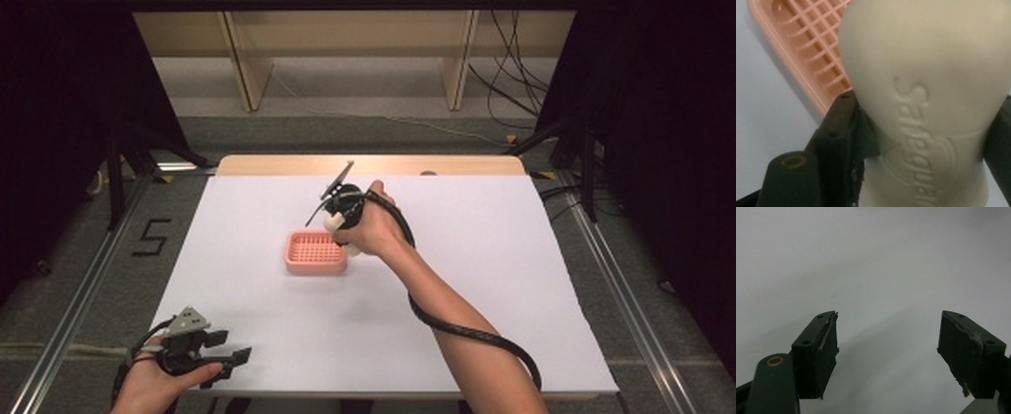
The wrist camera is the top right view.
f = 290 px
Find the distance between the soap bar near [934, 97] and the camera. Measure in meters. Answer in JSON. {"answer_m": 0.08}
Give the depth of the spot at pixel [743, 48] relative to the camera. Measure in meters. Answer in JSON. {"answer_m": 0.20}
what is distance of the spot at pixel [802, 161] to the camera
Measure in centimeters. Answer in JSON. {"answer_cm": 7}
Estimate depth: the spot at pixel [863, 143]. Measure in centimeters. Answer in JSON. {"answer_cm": 9}
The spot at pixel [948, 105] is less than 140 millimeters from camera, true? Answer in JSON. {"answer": true}
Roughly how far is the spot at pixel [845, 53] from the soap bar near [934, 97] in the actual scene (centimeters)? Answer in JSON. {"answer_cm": 3}
